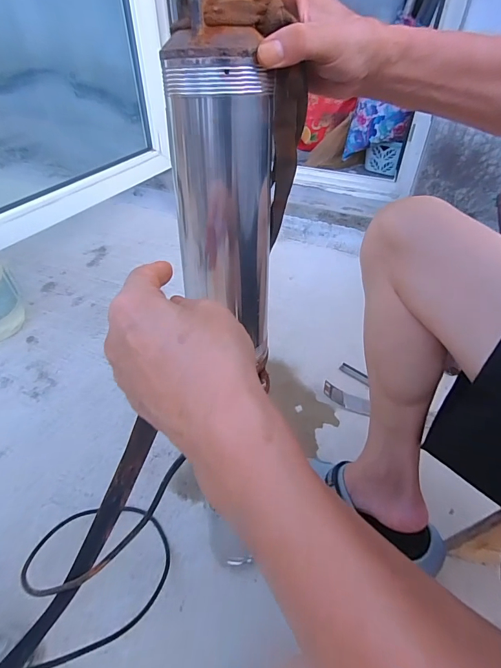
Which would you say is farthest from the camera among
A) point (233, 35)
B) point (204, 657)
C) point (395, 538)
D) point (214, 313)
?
point (204, 657)

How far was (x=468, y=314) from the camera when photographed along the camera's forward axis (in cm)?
40.8

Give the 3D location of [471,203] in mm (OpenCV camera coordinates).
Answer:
(593, -357, 963)

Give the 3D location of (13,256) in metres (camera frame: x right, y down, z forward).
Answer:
(-0.717, -0.243, 1.078)

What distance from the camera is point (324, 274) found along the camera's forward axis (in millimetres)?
1077

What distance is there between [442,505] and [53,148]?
1.665 m

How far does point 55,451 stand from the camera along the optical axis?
2.474 feet

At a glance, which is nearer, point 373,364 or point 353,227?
point 373,364

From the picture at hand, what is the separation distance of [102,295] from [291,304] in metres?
0.530

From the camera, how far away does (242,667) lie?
2.086 feet

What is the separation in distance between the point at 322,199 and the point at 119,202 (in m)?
0.749

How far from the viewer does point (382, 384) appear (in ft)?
1.624

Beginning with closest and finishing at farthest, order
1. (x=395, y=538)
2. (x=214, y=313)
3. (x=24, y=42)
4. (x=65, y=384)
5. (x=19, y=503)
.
(x=214, y=313) < (x=395, y=538) < (x=19, y=503) < (x=65, y=384) < (x=24, y=42)

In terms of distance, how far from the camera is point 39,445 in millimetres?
762

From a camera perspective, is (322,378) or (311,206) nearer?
(322,378)

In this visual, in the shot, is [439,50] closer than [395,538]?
Yes

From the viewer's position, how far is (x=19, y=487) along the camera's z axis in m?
0.714

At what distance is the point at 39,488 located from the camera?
71.1cm

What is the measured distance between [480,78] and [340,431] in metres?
0.637

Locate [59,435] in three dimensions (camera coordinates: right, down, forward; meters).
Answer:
(-0.388, 0.197, 0.773)

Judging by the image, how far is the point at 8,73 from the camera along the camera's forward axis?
121.5 centimetres

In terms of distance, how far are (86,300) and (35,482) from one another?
1.581 ft

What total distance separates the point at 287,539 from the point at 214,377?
66 millimetres
